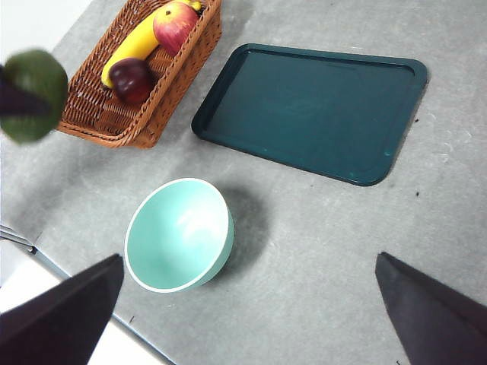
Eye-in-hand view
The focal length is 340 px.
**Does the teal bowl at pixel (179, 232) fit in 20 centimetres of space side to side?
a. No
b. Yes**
b

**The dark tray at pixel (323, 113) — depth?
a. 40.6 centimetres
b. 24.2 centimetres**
a

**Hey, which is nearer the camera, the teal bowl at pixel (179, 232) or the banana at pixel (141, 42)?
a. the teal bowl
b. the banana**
a

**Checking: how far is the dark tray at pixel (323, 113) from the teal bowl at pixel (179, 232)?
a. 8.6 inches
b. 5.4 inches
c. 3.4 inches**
a

